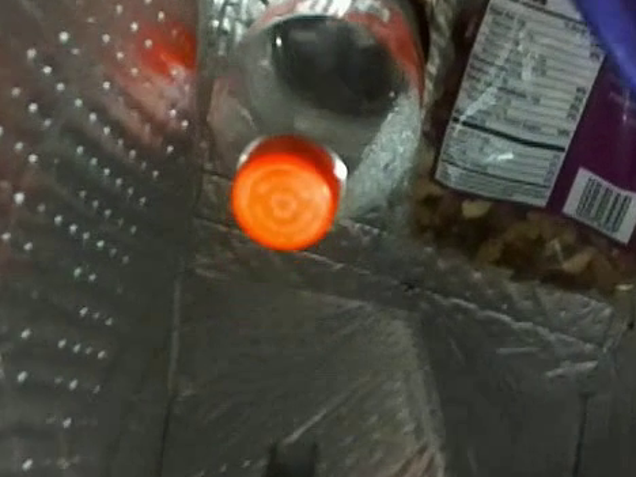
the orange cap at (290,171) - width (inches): 1.2
